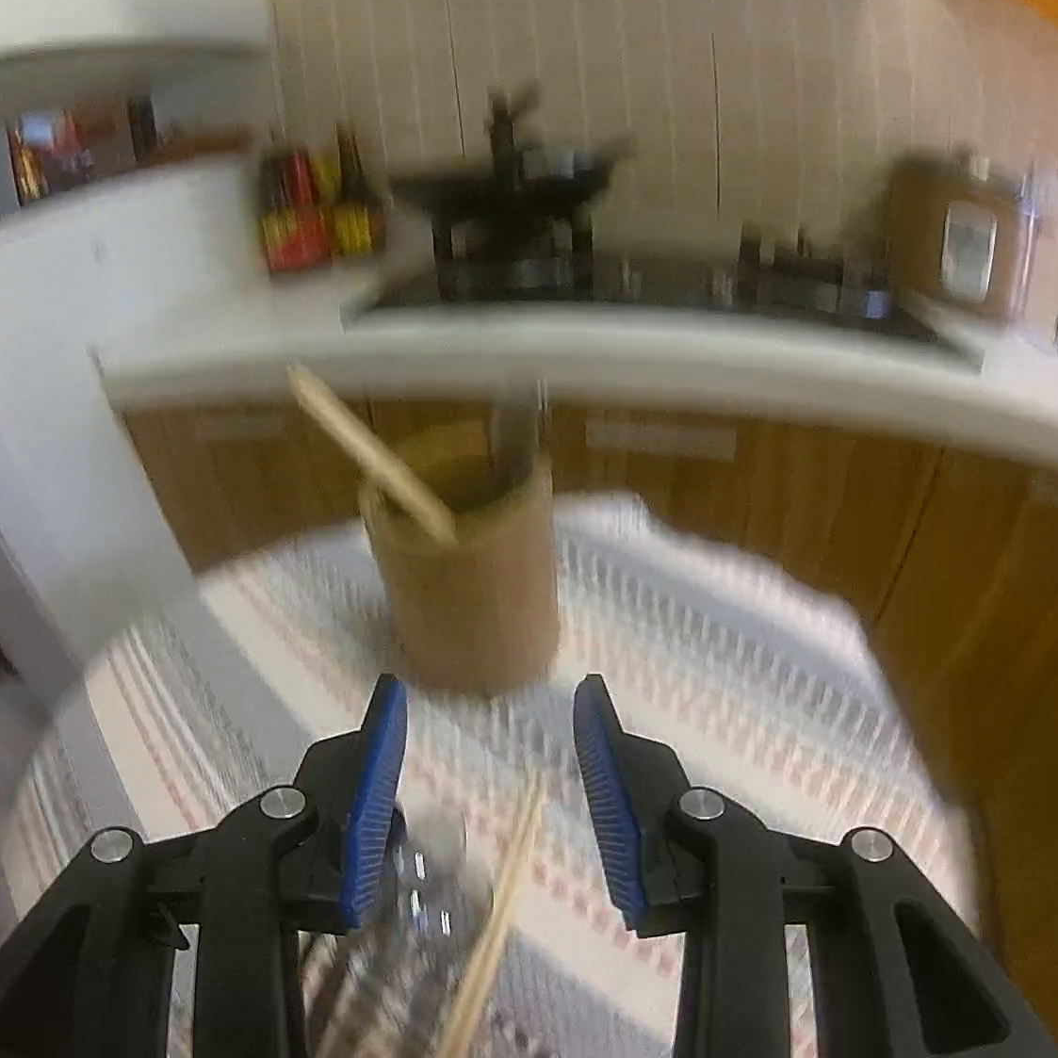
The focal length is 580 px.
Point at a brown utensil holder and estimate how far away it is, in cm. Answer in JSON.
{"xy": [478, 603], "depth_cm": 28.0}
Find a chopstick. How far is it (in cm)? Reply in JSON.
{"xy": [462, 1024], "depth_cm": 19.8}
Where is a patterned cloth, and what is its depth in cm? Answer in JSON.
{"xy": [719, 659], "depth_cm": 33.9}
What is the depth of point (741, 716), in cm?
30.6
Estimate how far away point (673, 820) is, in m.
0.075
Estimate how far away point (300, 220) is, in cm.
84.8
